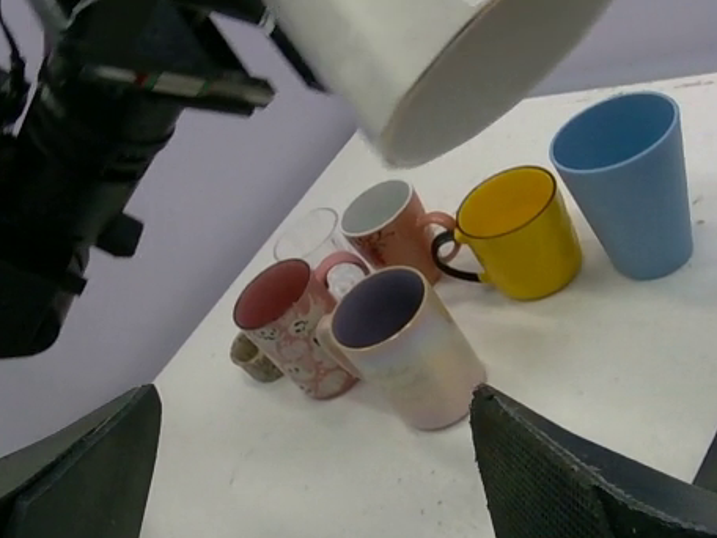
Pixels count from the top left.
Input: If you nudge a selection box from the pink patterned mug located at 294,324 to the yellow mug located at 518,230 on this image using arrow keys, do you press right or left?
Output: Right.
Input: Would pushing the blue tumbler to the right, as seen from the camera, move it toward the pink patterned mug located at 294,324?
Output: No.
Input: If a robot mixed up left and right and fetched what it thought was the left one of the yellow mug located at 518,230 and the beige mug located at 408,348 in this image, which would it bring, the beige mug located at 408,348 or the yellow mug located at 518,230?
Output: The yellow mug.
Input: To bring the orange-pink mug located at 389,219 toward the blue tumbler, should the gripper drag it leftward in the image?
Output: No.
